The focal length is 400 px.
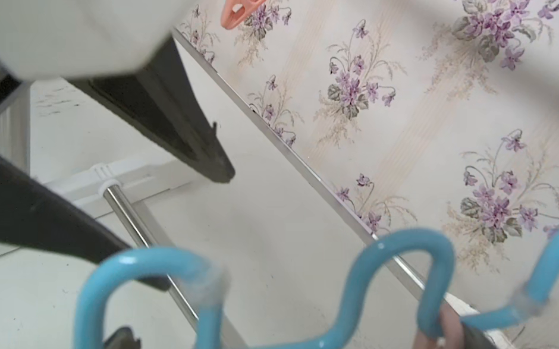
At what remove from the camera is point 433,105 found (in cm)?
51.2

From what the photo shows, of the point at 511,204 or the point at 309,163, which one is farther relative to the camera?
the point at 309,163

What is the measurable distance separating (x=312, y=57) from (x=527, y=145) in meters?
0.315

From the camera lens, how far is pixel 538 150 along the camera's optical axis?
0.447 metres

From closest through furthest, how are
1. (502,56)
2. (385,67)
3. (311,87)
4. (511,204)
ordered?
(502,56) < (511,204) < (385,67) < (311,87)

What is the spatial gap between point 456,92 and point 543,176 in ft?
0.428

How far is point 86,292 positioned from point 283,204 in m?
0.461

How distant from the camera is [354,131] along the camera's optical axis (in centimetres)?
59.8

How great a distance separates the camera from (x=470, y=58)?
0.467 m

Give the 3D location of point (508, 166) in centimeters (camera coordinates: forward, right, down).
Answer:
(47.2, 27.3, -1.1)

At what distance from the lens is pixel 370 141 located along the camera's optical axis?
0.586 meters

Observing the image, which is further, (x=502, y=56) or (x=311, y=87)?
(x=311, y=87)

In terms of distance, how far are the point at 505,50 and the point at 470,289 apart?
0.289 m

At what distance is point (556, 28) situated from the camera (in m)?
0.402

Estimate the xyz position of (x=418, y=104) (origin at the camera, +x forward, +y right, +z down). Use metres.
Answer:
(0.526, 0.188, -0.090)

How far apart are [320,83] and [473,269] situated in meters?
0.321

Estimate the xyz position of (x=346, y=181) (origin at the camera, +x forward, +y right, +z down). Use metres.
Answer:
(0.628, 0.107, 0.006)

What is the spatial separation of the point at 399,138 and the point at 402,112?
3.4cm

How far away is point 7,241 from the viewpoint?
0.114 m

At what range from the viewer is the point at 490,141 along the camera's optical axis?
1.570 ft

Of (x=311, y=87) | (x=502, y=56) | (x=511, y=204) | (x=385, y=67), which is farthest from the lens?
(x=311, y=87)

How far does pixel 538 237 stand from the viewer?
470 millimetres
